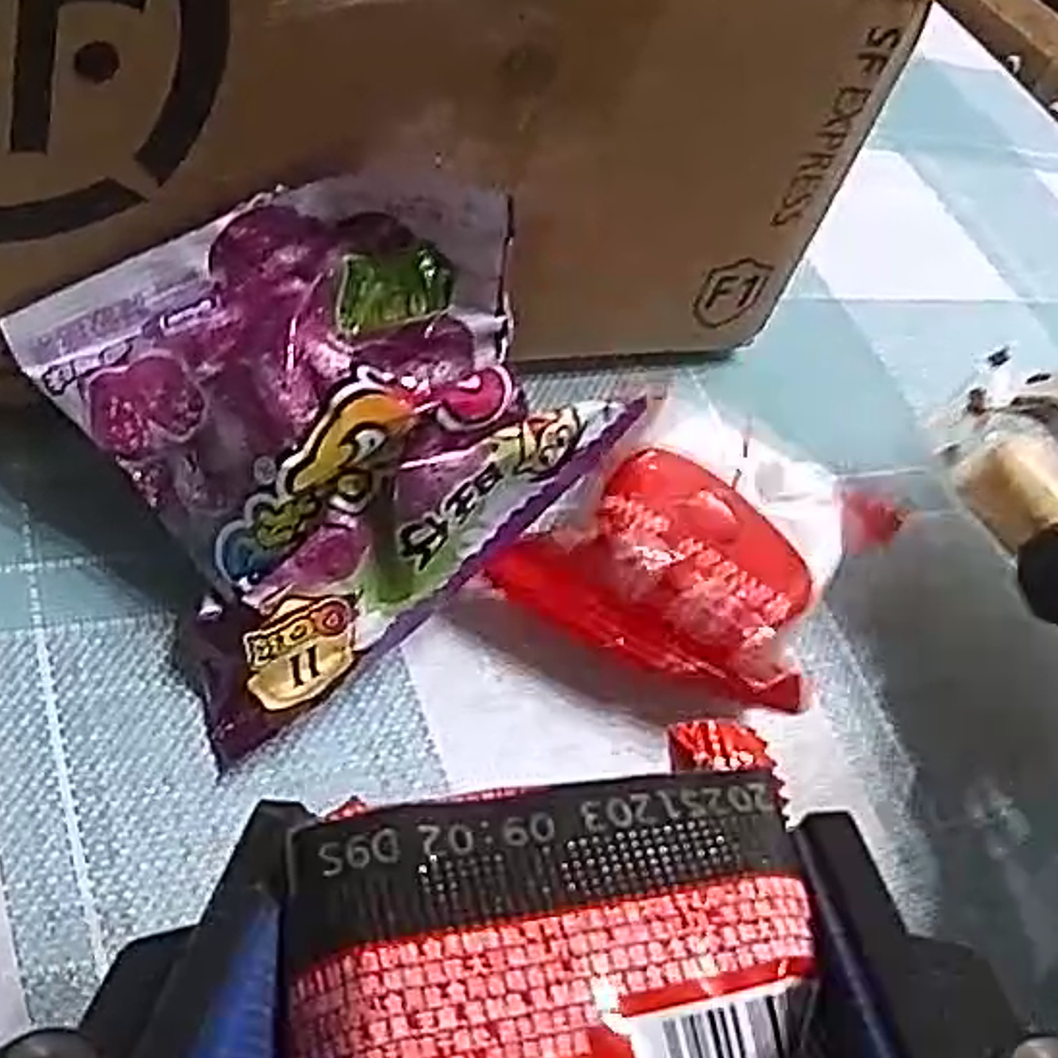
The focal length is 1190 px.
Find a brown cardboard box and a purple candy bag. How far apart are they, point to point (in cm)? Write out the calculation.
Brown cardboard box: pixel (997, 10), depth ≈ 141.0 cm
Purple candy bag: pixel (300, 377), depth ≈ 18.4 cm
Offset in the image plane ≈ 92.9 cm
Depth offset = 141.0 − 18.4 = 122.6 cm
Total distance = √(offset in the image plane² + depth offset²) = √(92.9² + 122.6²) = 153.8 cm
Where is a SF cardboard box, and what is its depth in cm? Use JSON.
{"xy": [64, 62], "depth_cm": 15.0}
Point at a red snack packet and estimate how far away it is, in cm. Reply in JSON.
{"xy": [547, 1004], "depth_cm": 9.1}
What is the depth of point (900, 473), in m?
0.285
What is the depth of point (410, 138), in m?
0.183
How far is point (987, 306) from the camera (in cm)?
35.2
